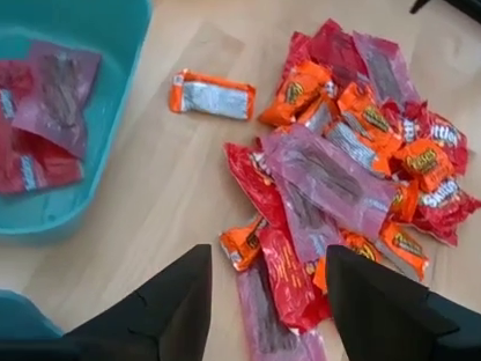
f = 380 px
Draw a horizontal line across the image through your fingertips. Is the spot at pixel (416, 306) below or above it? The spot at pixel (416, 306) appears below the fingertips in the image.
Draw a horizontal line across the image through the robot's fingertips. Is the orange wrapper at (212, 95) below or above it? The orange wrapper at (212, 95) appears above the robot's fingertips in the image.
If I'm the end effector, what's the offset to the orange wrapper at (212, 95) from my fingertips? The orange wrapper at (212, 95) is 0.036 m to the left, 0.027 m up and 0.247 m forward.
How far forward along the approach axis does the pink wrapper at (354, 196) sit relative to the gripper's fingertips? Looks like 0.208 m.
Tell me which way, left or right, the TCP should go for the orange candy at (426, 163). I'd say right.
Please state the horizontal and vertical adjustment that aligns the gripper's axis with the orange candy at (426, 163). The sideways and vertical offset from the gripper's axis to the orange candy at (426, 163) is 0.172 m to the right and 0.039 m down.
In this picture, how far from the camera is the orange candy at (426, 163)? Maybe 0.369 m.
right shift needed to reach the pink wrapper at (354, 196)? yes
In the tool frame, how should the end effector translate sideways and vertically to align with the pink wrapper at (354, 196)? The sideways and vertical offset from the gripper's axis to the pink wrapper at (354, 196) is 0.087 m to the right and 0.053 m down.
